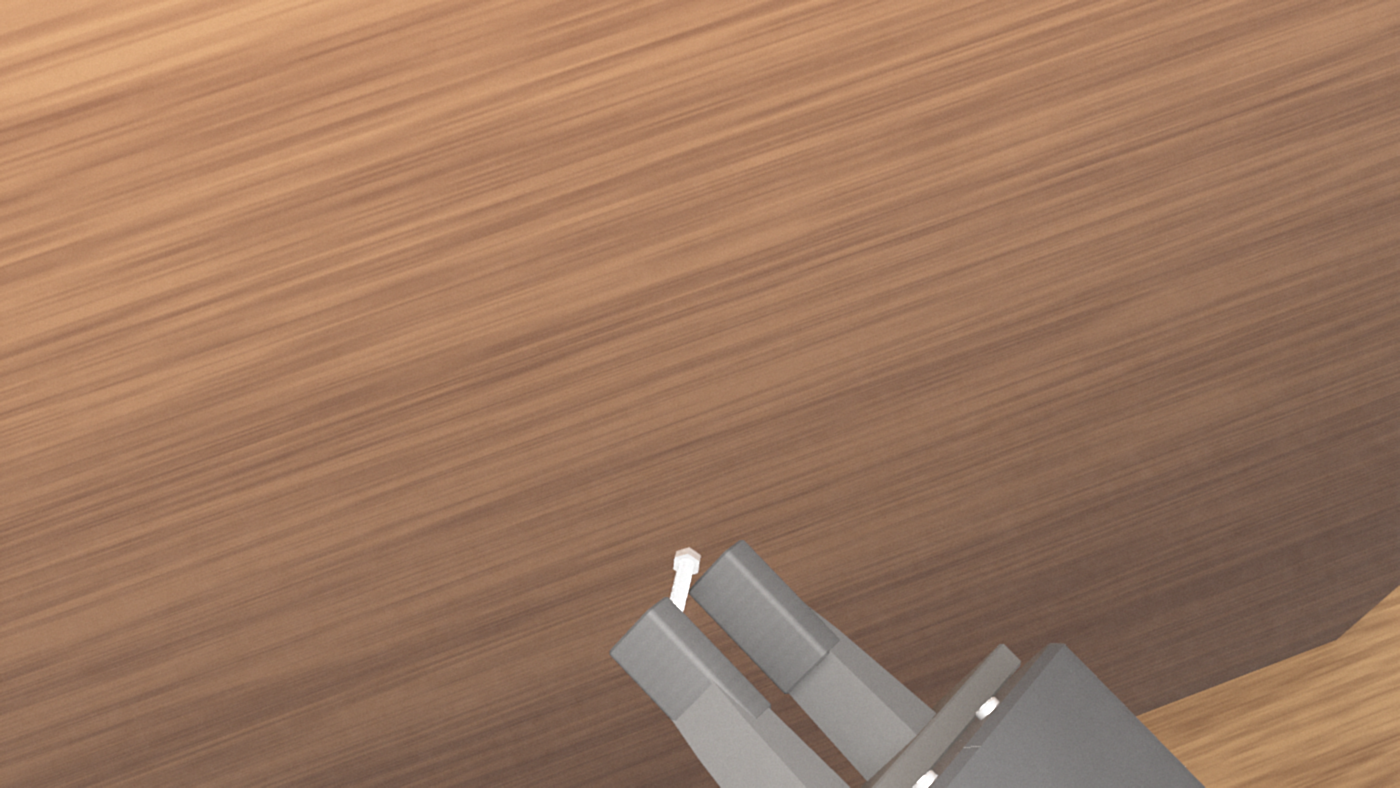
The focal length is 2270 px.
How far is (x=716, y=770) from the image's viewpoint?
40.6 cm

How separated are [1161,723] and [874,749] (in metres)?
1.149

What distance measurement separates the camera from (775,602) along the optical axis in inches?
17.02

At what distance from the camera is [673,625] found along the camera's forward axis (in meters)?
0.406

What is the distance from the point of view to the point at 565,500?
640mm

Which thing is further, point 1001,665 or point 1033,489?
point 1033,489

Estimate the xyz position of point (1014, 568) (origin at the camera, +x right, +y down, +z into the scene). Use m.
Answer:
(0.132, 0.073, 0.949)

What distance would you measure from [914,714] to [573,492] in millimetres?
219

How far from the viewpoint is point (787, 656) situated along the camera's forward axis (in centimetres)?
43.4

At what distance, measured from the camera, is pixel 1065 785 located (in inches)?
16.05

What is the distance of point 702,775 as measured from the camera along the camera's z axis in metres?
1.128

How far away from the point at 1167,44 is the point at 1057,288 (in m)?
0.137

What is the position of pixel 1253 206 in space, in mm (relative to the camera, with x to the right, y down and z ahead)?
(153, -52, 626)

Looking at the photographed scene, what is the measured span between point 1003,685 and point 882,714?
0.117 ft

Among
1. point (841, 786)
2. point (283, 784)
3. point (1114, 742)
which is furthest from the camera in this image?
point (283, 784)

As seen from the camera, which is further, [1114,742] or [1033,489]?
[1033,489]

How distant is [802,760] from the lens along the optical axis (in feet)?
1.318
